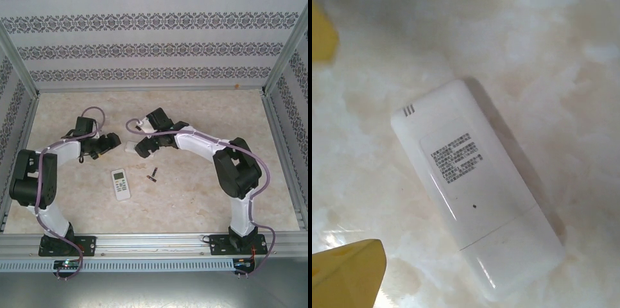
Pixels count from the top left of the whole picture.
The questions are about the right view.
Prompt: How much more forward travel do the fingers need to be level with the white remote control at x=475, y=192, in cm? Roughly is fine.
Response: ~5 cm.

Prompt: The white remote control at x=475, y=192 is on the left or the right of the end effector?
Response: Left.

